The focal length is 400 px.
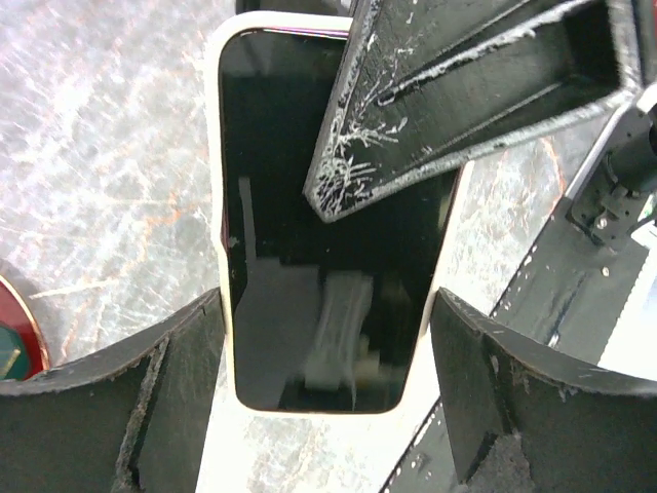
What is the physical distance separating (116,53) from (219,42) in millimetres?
410

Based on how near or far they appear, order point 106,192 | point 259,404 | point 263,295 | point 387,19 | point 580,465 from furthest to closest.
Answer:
point 106,192
point 259,404
point 263,295
point 387,19
point 580,465

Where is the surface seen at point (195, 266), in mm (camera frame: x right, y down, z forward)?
(-127, 17, 367)

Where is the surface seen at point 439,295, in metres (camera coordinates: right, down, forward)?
(0.035, 0.016, 0.134)

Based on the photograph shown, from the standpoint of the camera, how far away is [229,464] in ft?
1.06

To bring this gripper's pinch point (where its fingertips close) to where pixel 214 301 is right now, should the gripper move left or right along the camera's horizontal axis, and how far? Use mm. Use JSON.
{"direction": "left", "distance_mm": 37}

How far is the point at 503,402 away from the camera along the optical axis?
0.08 m

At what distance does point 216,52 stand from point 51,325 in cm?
33.4

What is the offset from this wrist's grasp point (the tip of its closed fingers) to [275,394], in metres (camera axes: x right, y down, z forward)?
(-0.022, 0.040, 0.010)

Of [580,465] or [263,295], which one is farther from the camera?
[263,295]

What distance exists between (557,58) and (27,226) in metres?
0.42

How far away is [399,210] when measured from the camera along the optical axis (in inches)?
4.65

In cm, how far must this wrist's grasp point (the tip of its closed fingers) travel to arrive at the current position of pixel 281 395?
4.6

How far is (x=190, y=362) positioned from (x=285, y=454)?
0.877ft

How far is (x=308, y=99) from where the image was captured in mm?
104

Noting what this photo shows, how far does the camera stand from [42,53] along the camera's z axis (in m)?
0.41

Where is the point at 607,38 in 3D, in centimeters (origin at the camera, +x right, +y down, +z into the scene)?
(5.4, -4.1, 7.9)

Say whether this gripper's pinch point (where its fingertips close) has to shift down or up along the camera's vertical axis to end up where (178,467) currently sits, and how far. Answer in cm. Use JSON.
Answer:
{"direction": "down", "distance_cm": 3.5}

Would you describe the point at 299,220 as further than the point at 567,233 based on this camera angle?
No

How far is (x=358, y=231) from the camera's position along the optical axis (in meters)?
0.12

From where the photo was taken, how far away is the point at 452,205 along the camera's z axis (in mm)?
118

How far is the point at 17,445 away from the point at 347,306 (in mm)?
96

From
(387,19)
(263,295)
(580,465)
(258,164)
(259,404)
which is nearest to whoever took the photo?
(580,465)

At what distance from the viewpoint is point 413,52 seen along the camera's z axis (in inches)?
3.46

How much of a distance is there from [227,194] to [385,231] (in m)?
0.05

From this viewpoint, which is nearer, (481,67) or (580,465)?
(580,465)

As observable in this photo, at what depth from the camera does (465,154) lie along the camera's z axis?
0.10 m
